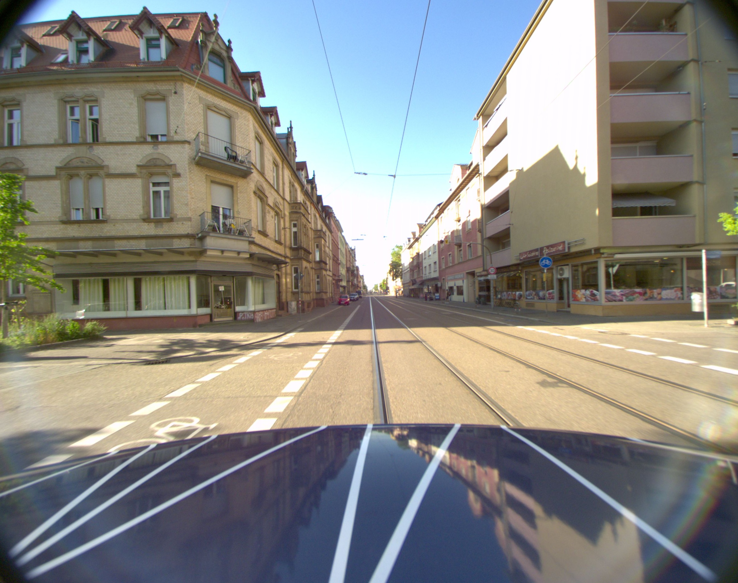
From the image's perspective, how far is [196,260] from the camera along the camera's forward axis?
1260cm

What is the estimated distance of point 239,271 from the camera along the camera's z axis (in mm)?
13886

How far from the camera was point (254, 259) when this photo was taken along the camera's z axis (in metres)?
14.9

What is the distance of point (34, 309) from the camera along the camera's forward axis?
497 inches

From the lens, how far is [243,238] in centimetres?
1346

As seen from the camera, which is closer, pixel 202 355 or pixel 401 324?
pixel 202 355

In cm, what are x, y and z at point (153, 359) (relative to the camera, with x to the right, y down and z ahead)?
(-613, 183, 732)

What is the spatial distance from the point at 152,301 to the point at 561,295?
23.0 meters

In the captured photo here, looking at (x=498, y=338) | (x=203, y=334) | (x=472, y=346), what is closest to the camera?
(x=472, y=346)

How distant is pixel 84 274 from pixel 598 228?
79.6ft

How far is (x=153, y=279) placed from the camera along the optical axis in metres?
12.5

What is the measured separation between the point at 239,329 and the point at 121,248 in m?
6.90

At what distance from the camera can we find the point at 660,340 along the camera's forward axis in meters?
7.86

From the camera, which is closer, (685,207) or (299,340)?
(299,340)

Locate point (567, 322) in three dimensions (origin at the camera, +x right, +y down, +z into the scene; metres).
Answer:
(9.10, 1.31, 11.98)

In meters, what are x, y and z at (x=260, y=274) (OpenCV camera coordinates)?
(-6.58, -1.20, 15.45)

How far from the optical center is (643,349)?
22.5ft

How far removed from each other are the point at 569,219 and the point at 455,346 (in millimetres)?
11066

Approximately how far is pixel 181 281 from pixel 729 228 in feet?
78.0

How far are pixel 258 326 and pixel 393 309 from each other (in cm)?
1257

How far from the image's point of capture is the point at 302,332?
11.9m

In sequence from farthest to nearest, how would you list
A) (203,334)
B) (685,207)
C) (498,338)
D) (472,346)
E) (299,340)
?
(685,207) > (203,334) > (299,340) > (498,338) > (472,346)

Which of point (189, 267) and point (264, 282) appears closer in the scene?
point (189, 267)
